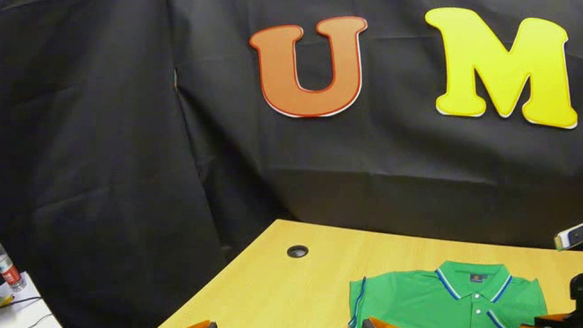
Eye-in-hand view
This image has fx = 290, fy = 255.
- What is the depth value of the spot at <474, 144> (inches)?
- about 21.4 in
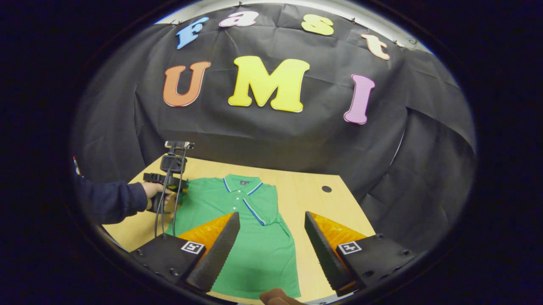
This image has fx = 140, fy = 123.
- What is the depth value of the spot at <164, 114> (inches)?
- about 22.7 in
